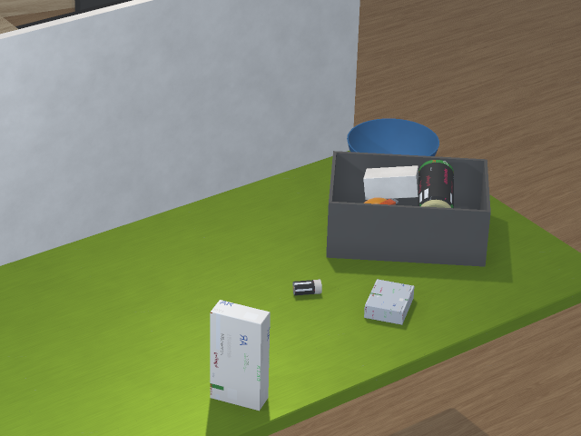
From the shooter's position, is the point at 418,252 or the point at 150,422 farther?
the point at 418,252

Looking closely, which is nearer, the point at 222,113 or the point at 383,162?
the point at 383,162

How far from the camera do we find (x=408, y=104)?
531.7 cm

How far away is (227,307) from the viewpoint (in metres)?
2.745

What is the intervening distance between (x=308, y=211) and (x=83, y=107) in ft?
1.588

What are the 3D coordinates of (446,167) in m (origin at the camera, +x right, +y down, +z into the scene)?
(0.298, -0.096, 3.243)

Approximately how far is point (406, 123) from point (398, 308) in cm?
63.7

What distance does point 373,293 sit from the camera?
305.3 cm

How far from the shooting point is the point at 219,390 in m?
2.808

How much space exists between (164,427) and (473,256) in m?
0.745

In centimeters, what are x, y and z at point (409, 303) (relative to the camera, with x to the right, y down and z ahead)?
(21.6, 15.5, 306.4)

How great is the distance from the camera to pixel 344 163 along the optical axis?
3320 millimetres

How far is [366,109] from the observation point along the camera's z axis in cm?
528.4

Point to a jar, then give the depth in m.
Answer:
(436, 184), 3.199 m

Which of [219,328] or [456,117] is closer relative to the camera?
[219,328]

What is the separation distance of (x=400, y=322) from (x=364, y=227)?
0.758 feet

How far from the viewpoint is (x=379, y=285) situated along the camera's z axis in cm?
307.7

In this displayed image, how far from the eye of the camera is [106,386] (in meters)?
2.844
